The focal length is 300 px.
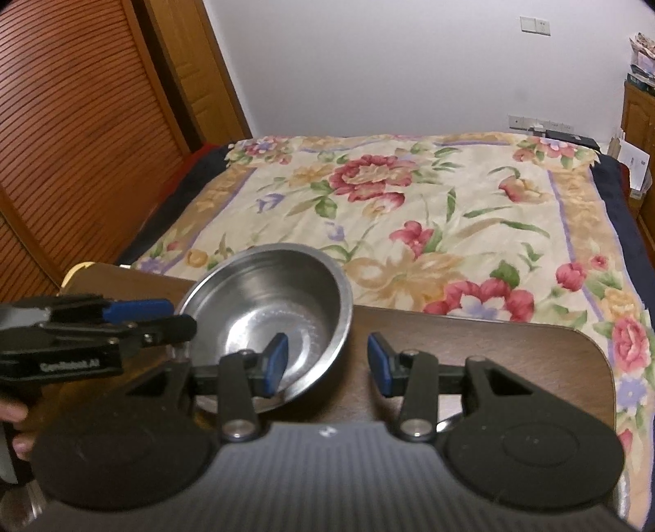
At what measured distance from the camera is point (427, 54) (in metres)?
1.258

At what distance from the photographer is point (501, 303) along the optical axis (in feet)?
1.558

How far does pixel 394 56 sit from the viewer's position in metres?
1.332

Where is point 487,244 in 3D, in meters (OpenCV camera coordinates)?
(0.330, -0.051, 0.573)

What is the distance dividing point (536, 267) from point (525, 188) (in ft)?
0.931

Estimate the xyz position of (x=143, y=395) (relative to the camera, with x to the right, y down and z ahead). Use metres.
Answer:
(-0.053, 0.036, 0.068)

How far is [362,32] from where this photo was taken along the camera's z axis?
1274 millimetres

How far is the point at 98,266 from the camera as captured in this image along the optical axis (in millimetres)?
382

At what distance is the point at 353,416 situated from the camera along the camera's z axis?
0.161m

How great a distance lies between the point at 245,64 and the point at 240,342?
81.84 inches

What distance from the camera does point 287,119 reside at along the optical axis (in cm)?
187.7

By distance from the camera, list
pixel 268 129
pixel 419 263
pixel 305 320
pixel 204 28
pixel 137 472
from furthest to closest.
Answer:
pixel 268 129, pixel 204 28, pixel 419 263, pixel 305 320, pixel 137 472

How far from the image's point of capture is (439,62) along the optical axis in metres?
1.269

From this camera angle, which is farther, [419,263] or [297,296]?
[419,263]

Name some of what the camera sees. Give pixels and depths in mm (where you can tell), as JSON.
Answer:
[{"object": "slatted wooden door", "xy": [82, 122]}, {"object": "dark wooden table", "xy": [471, 348], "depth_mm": 170}, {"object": "floral blanket", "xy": [429, 213], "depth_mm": 685}, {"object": "shiny steel bowl", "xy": [275, 316], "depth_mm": 195}]

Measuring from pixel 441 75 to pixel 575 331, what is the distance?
5.470 feet

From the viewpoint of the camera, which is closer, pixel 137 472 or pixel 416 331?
pixel 137 472

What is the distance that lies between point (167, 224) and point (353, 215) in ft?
1.988
